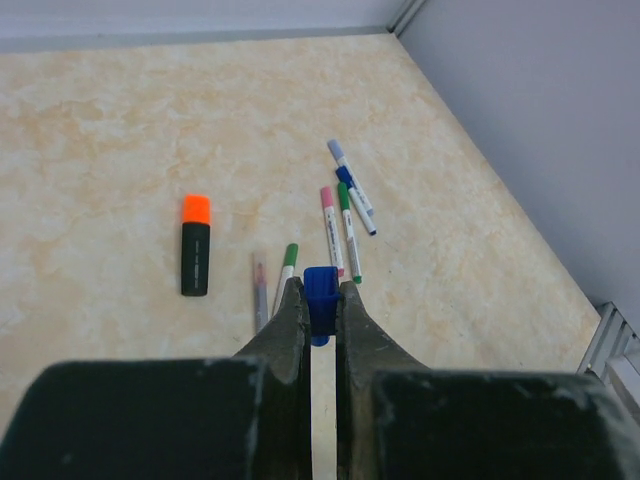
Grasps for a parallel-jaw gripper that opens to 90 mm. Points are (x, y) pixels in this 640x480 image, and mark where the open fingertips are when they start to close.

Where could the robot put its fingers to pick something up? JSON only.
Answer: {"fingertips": [[169, 244], [218, 248]]}

